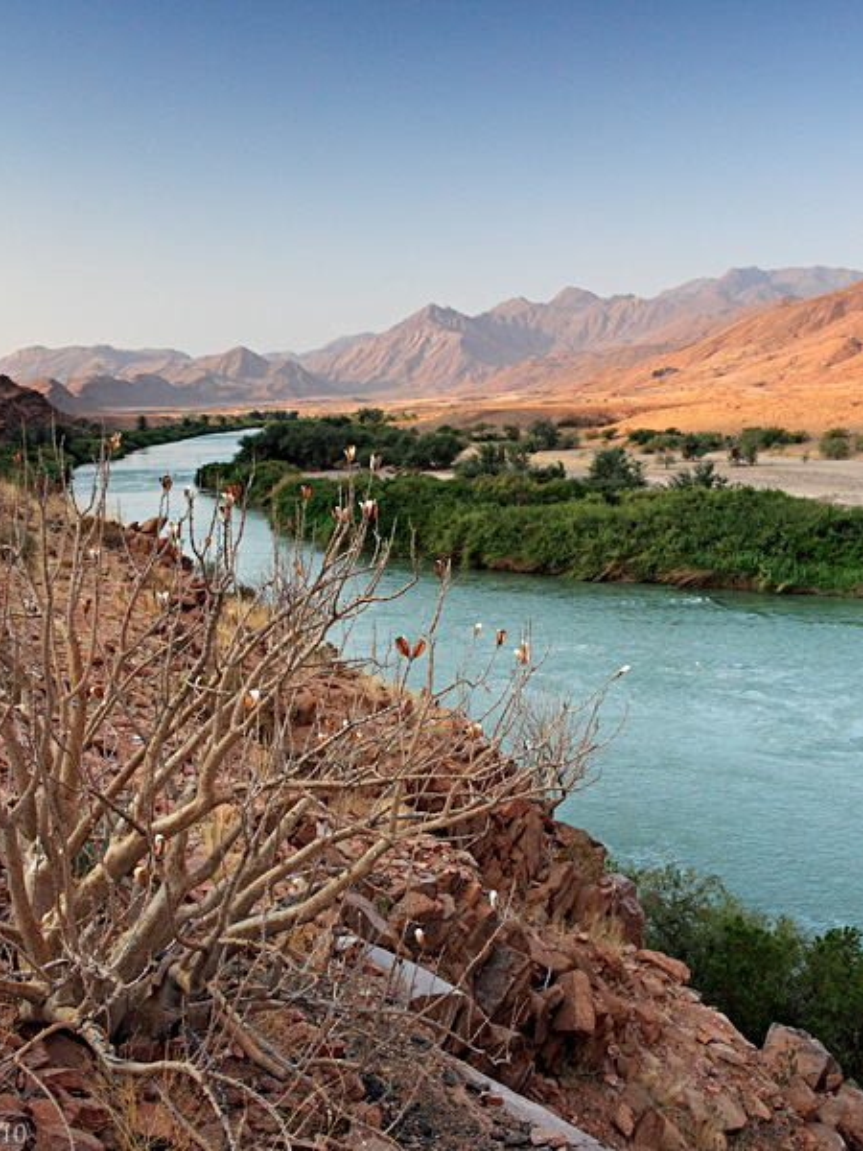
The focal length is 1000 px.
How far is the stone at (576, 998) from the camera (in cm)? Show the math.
Opposite edges: (576, 968), (576, 1035)
Physical span ≈ 28.7 cm
Span in pixels = 1035 - 968 = 67 px
Depth = focal length · physical span / span in pixels = 1000 · 28.7 / 67 = 428.4 cm
